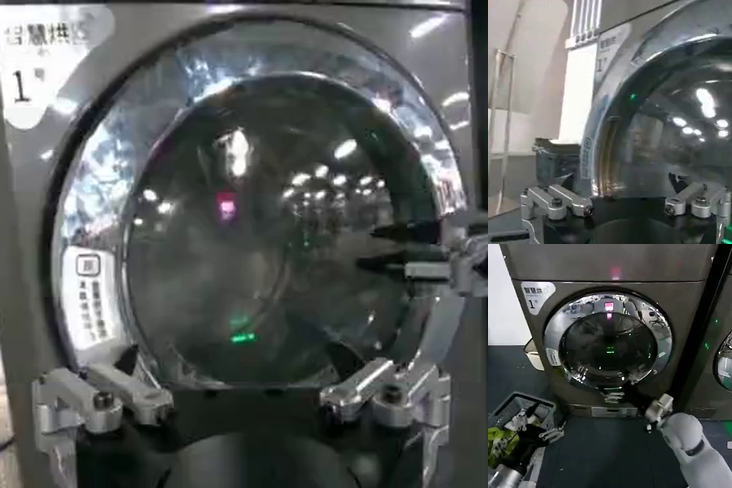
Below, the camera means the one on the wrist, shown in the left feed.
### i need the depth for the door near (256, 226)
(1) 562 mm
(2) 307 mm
(1) 562 mm

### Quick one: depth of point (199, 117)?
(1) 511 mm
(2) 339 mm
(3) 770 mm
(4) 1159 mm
(1) 511 mm

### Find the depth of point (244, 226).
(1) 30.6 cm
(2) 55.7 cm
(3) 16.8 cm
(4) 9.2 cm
(2) 55.7 cm

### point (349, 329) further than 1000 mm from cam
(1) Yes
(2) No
(2) No

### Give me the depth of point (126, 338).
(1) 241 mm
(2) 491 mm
(2) 491 mm

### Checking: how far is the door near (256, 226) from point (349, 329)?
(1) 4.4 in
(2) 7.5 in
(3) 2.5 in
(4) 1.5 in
(2) 7.5 in

